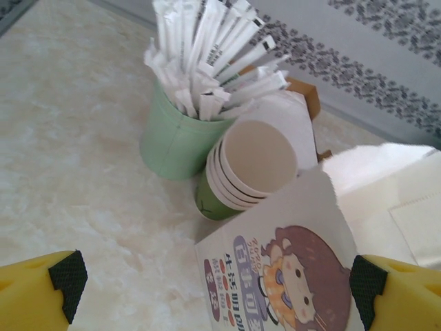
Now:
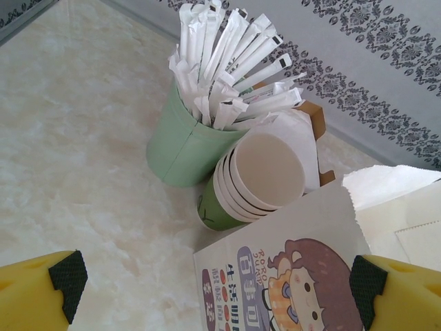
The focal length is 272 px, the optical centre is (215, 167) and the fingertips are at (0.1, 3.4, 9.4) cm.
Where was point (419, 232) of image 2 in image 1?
[412, 208]
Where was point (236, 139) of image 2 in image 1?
[225, 128]
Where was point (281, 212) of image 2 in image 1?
[269, 200]
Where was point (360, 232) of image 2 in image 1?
[342, 216]
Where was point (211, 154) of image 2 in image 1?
[202, 145]
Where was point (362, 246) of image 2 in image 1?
[345, 230]
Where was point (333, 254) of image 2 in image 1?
[319, 240]
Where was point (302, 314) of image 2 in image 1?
[295, 299]
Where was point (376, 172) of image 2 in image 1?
[361, 152]
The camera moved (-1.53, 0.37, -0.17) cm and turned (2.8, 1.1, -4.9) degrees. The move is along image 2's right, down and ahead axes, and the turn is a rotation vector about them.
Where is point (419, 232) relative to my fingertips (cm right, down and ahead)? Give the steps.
Same point in image 1: (412, 208)
Lens distortion: small
With the camera's turn undone = (412, 208) rotated by (-2.8, -1.1, 4.9) degrees = (401, 238)
Parallax in x = 401 - 419 = -18 px
Pixels from centre = 401 - 215 = 186 px
Depth = (focal length × move right - pixels from centre × move ahead) / parallax = (272 × (-1.53) - 186 × (-0.17)) / (-18) = (-416.16 - (-31.62)) / (-18) = -384.54 / (-18) = 21.4 cm
Right of the camera ≈ 16.3 cm
Down from the camera ≈ 5.1 cm
Offset = (right, down, depth) - fingertips = (16.3, 5.1, 21.4) - (0.1, 3.4, 9.4) = (16.2, 1.7, 12.0) cm
Between the fingers? no
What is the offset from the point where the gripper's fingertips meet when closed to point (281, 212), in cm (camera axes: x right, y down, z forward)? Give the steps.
Same point in image 1: (269, 200)
Lens distortion: small
With the camera's turn undone = (269, 200) rotated by (-2.8, -1.1, 4.9) degrees = (260, 218)
Parallax in x = 260 - 281 = -21 px
Pixels from centre = 260 - 215 = 45 px
Depth = (focal length × move right - pixels from centre × move ahead) / parallax = (272 × (-1.53) - 45 × (-0.17)) / (-21) = (-416.16 - (-7.65)) / (-21) = -408.51 / (-21) = 19.5 cm
Right of the camera = (x - centre x) × depth / focal length = (281 - 215) × 19.5 / 272 = 4.7 cm
Down from the camera = (y - centre y) × depth / focal length = (212 - 167) × 19.5 / 272 = 3.2 cm
Offset = (right, down, depth) - fingertips = (4.7, 3.2, 19.5) - (0.1, 3.4, 9.4) = (4.6, -0.2, 10.1) cm
Between the fingers? no
